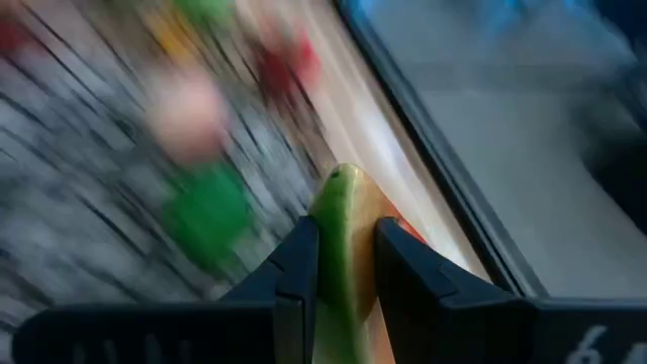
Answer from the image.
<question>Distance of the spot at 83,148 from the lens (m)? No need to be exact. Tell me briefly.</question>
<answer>In camera coordinates, the spot at 83,148 has a depth of 0.33 m.</answer>
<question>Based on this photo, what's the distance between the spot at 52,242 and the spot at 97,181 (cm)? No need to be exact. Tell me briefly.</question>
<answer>The distance of the spot at 52,242 from the spot at 97,181 is about 6 cm.</answer>
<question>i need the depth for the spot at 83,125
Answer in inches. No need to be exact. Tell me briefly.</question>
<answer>The spot at 83,125 is at a depth of 14 in.</answer>
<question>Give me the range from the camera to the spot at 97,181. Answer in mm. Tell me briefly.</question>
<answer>In camera coordinates, the spot at 97,181 has a depth of 313 mm.</answer>
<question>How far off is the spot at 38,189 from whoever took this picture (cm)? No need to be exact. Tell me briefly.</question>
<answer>The spot at 38,189 is at a depth of 30 cm.</answer>
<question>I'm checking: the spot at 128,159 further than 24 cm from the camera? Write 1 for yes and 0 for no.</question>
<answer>1</answer>
